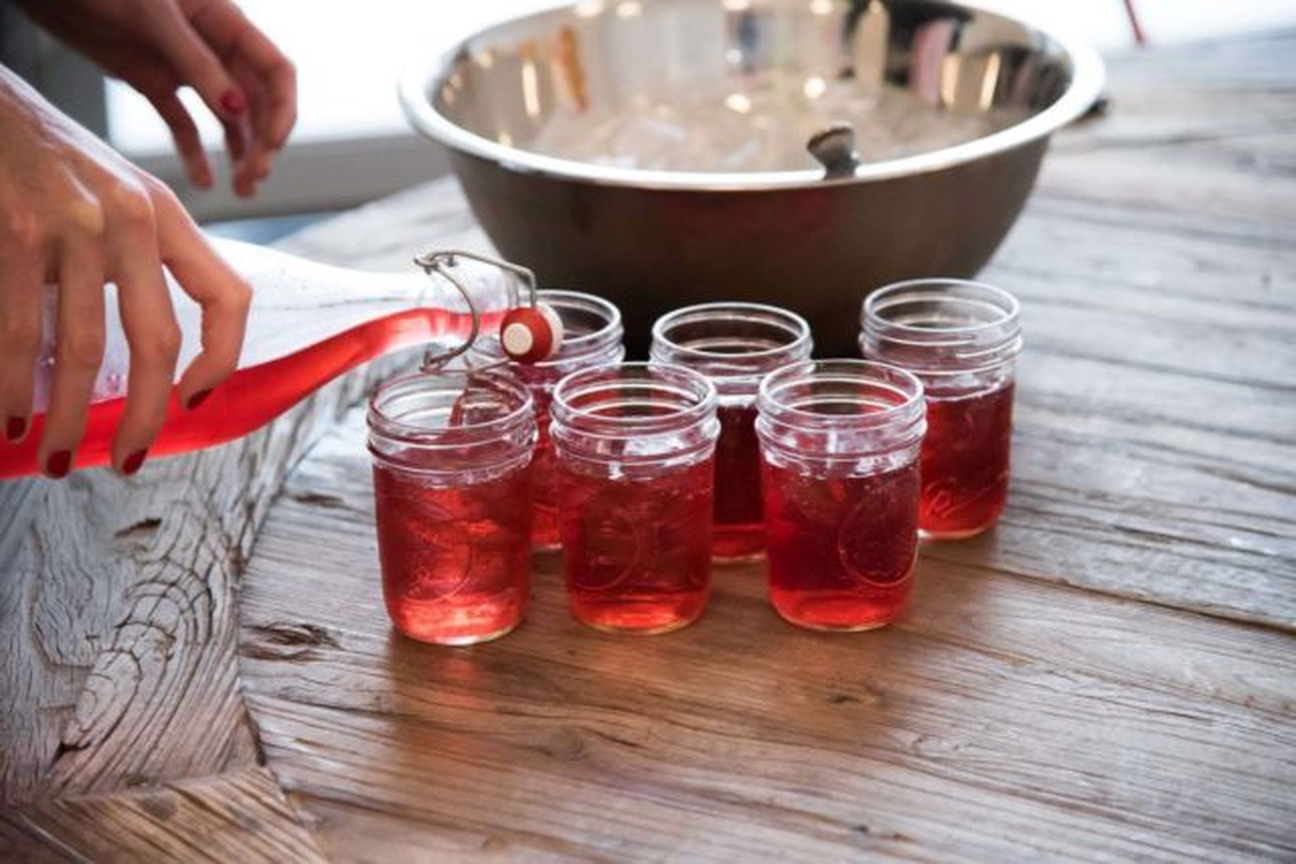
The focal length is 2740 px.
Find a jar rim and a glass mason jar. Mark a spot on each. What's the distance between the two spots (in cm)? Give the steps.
Jar rim: at (861, 373), depth ≈ 110.9 cm
Glass mason jar: at (452, 502), depth ≈ 107.2 cm
Offset across the image ≈ 17.1 cm
Depth offset = 110.9 - 107.2 = 3.7 cm
Straight-line distance = sqrt(offset across the image^2 + depth offset^2) = sqrt(17.1^2 + 3.7^2) = 17.5 cm
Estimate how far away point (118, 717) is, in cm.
103.6
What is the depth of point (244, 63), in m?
1.344
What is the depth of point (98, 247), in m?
0.984
